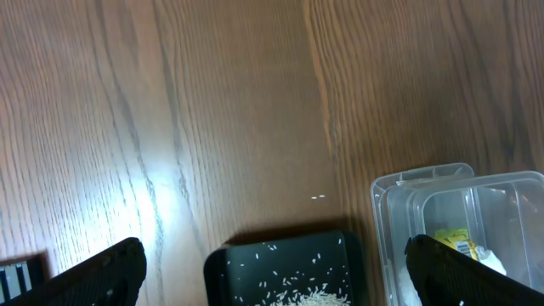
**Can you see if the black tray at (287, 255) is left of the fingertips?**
No.

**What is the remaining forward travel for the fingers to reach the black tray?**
0.195 m.

